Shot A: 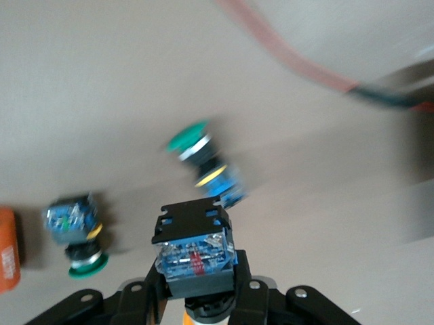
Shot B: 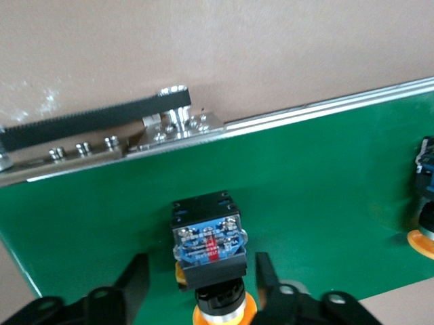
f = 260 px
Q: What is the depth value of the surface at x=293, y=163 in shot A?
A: The depth is 257 mm.
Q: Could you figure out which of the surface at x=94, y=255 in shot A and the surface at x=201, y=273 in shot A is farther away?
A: Farther: the surface at x=94, y=255 in shot A
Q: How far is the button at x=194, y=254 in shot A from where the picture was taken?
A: Depth: 118 mm.
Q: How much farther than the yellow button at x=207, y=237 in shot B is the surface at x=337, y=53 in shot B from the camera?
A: Depth difference is 74 mm.
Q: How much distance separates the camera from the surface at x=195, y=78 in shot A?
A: 230 mm, roughly.
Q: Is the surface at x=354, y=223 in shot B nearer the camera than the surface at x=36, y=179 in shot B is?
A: No
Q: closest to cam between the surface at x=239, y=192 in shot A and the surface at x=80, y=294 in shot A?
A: the surface at x=80, y=294 in shot A
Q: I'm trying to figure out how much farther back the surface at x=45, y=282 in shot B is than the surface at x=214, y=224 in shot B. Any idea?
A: It's 22 mm deeper.
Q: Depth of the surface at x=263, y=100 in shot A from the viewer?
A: The camera is 237 mm from the surface at x=263, y=100 in shot A.
